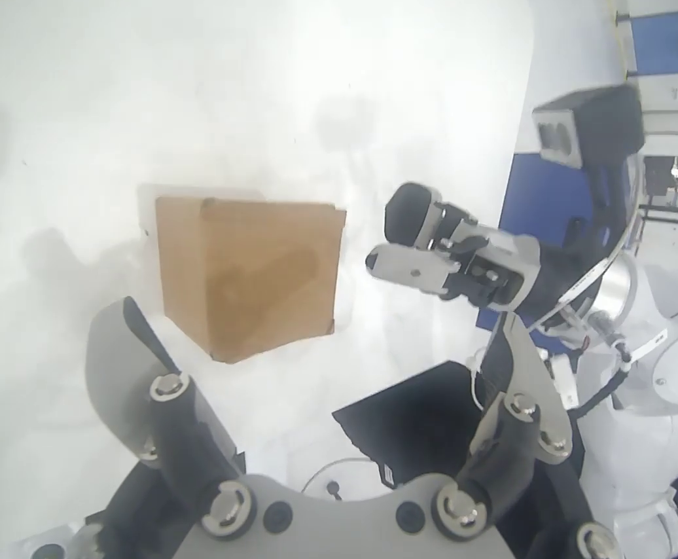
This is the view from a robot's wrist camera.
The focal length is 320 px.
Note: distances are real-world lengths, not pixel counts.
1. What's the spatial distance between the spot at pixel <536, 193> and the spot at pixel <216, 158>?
0.654 meters
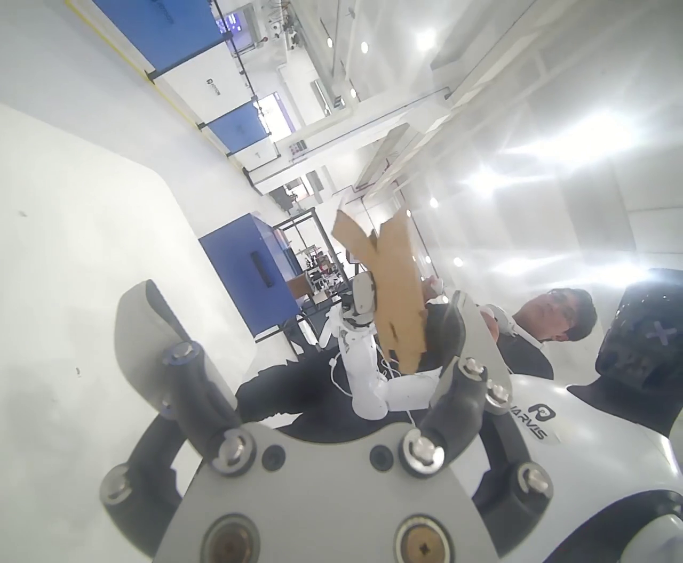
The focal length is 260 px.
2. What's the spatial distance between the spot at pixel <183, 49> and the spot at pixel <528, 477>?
4.410 meters
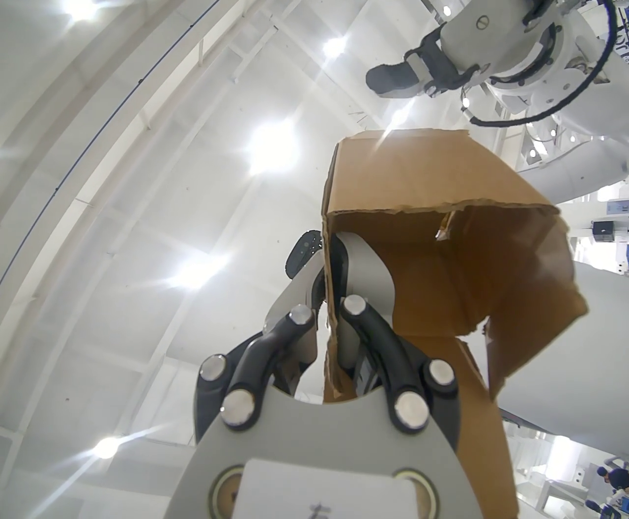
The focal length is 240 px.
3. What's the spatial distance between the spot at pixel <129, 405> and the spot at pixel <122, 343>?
1.196 meters
